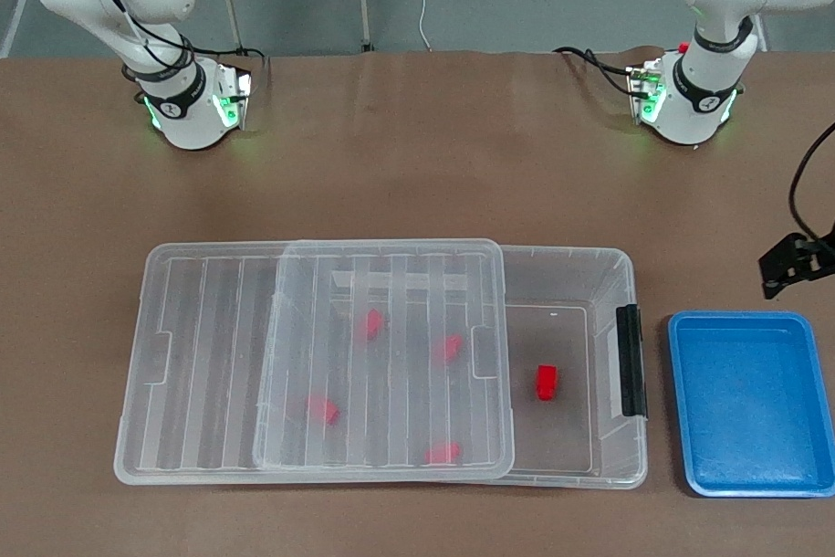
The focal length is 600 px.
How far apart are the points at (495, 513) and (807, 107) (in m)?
1.108
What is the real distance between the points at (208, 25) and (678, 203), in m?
2.204
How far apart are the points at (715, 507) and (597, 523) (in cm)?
20.3
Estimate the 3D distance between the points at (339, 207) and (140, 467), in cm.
63.2
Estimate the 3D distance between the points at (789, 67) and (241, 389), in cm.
137.1
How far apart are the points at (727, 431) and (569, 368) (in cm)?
29.3
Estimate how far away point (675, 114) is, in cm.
123.2
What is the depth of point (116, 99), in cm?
135.4
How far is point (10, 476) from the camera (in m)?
1.062
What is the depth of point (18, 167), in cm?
129.3
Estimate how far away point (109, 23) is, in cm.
101.0
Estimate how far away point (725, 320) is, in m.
1.121
